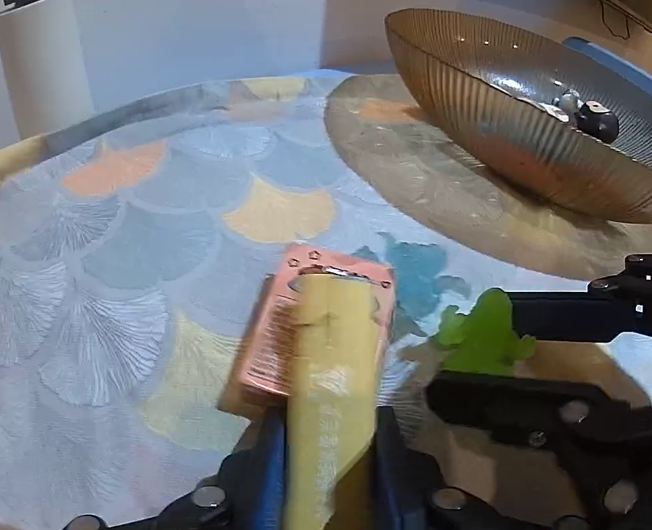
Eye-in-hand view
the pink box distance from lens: 124 mm.
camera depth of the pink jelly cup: Not in view.
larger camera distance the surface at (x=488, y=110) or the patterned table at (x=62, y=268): The surface at (x=488, y=110).
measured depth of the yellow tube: 103 mm.
